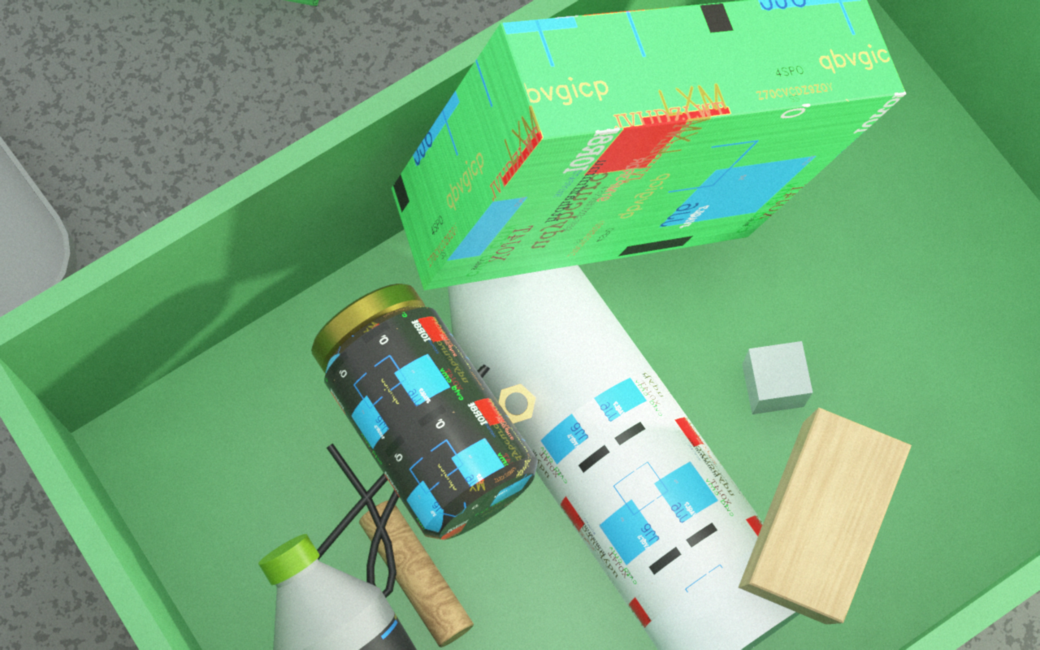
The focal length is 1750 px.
Give me the range from the camera to the point at (x=61, y=240).
1. 356 mm
2. 1079 mm
3. 620 mm
Answer: 2.
Find the distance between the box at (x=638, y=132) and the camera.
1. 531 mm
2. 835 mm
Answer: 2.
i need the depth for the cylinder at (x=421, y=579)
1. 458 mm
2. 992 mm
Answer: 2.
the depth at the cube at (x=777, y=378)?
1. 1965 mm
2. 1021 mm
Answer: 2.
